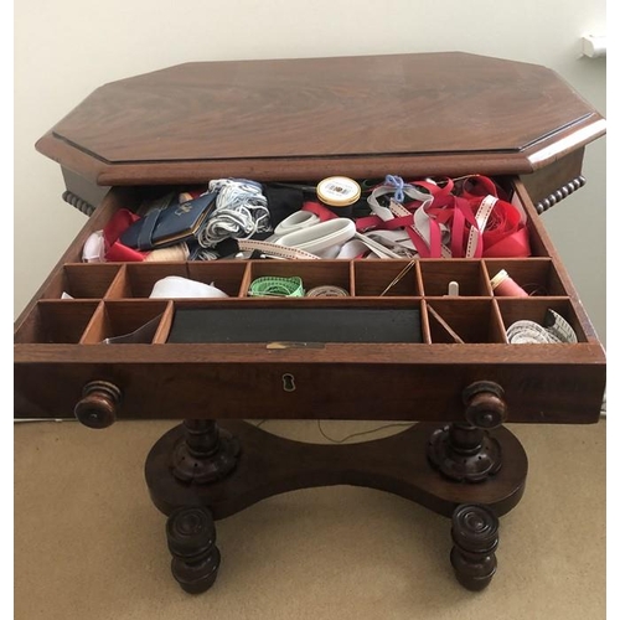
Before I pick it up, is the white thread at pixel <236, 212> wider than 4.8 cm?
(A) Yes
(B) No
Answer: A
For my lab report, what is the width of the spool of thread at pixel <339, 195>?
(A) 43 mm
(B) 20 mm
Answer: A
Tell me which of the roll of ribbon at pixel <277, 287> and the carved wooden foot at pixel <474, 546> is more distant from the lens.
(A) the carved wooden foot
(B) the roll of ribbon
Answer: A
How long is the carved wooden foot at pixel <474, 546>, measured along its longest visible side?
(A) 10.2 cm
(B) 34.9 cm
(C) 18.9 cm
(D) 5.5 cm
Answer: A
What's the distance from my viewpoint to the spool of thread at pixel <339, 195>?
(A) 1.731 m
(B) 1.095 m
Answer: B
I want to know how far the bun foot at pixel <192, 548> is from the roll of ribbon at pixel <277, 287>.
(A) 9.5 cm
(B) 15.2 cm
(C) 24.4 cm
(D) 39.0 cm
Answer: D
